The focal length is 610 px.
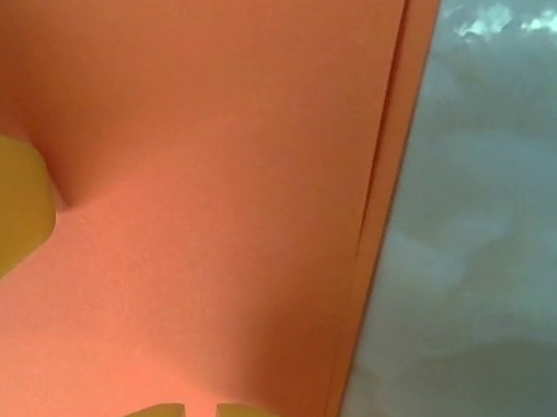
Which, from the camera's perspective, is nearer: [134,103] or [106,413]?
[134,103]

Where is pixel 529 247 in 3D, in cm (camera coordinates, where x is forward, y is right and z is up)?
(6.9, 2.7, -0.4)

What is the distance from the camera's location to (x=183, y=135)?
0.322 ft

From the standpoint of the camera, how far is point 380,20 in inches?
2.86

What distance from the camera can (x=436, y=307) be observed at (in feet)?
0.26

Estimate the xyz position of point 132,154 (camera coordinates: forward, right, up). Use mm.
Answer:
(107, -26, 10)

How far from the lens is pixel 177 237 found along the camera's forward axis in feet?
0.35

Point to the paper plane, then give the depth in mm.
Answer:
(169, 56), 95 mm

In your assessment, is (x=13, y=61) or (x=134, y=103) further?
(x=13, y=61)

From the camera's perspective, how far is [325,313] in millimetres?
89

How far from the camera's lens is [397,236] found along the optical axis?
7.9 cm

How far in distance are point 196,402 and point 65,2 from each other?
0.257 feet

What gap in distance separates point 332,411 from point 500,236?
0.04m

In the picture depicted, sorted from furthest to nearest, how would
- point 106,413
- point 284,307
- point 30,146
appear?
point 106,413 → point 30,146 → point 284,307

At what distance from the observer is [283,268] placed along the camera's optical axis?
9.3cm

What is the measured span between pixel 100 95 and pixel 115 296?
4.1cm

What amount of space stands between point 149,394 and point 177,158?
53mm

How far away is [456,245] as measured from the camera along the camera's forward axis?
0.244 feet
